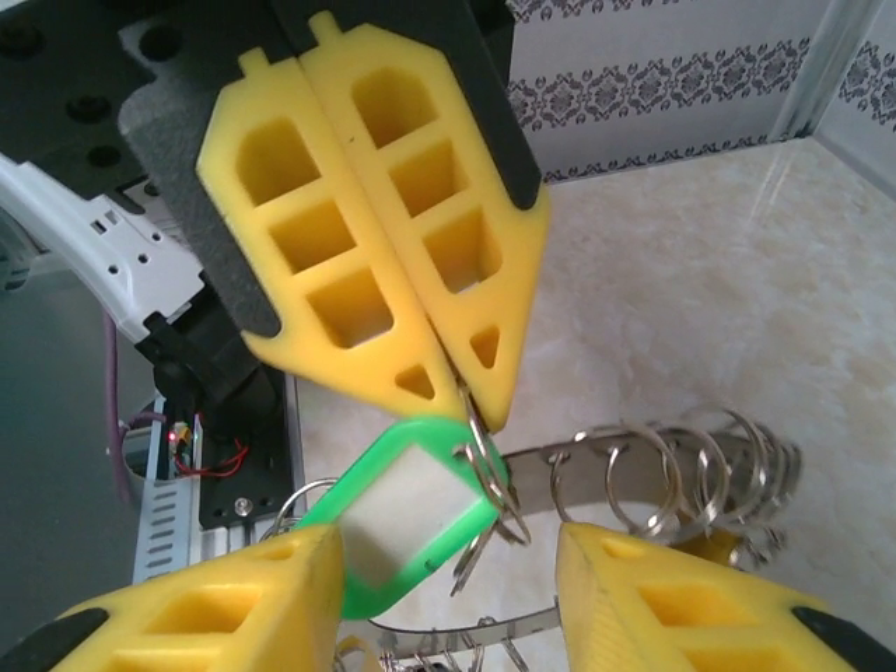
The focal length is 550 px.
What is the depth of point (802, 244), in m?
0.601
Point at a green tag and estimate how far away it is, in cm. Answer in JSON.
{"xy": [409, 504], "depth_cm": 9.2}
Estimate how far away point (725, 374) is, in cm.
49.4
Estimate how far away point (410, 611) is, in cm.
37.9
